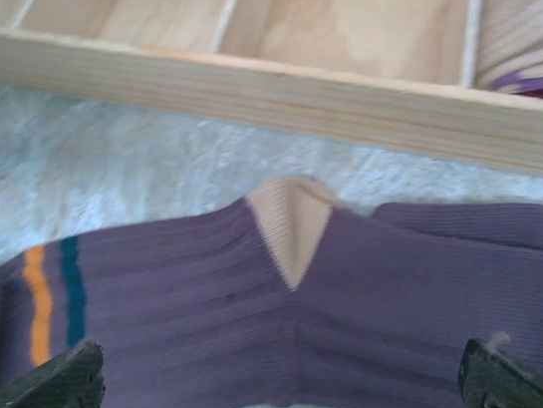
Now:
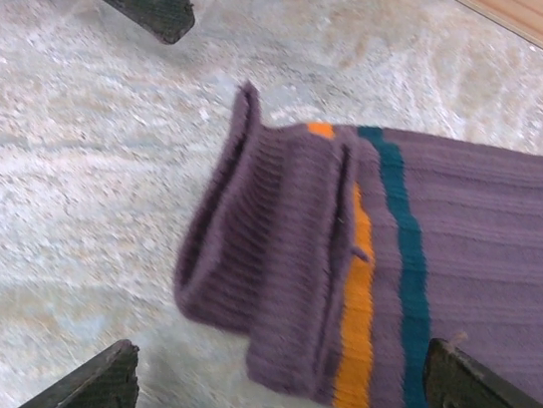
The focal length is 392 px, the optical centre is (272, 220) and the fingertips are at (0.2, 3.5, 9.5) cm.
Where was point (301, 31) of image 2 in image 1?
[16, 218]
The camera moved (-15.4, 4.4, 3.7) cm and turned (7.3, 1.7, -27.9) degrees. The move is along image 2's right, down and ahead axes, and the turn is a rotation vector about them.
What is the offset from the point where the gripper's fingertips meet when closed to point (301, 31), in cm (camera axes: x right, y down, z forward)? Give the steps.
In image 1: (16, 218)
Lens distortion: small
Corrected for the turn = (16, 218) rotated by (-7.3, -1.7, 27.9) degrees = (22, 143)
Disparity in x = 22 - 301 = -279 px
Pixels from centre = 22 - 272 = -250 px
Depth = (focal length · move right - pixels from centre · move ahead) / disparity = (392 · (-15.4) - (-250) · 3.7) / (-279) = (-6036.8 - (-925)) / (-279) = -5111.8 / (-279) = 18.3 cm
Right of the camera = (x - centre x) · depth / focal length = (301 - 272) · 18.3 / 392 = 1.4 cm
Down from the camera = (y - centre y) · depth / focal length = (31 - 220) · 18.3 / 392 = -8.8 cm
Offset = (right, down, depth) - fingertips = (1.4, -8.8, 18.3) - (0.2, 3.5, 9.5) = (1.2, -12.3, 8.8) cm
If I closed now, would that point be between the fingertips? no
